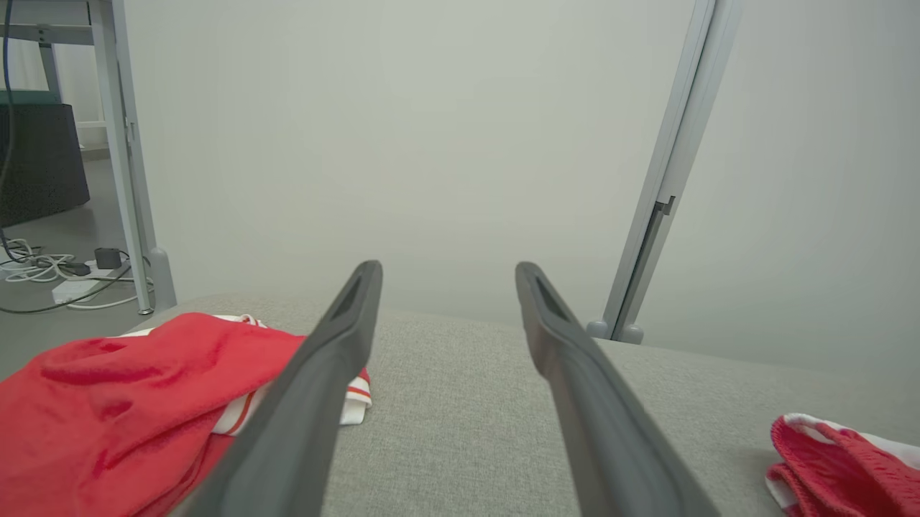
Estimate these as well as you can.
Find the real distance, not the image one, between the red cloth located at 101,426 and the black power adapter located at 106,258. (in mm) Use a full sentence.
The 3D distance between the red cloth located at 101,426 and the black power adapter located at 106,258 comes to 1198 millimeters.

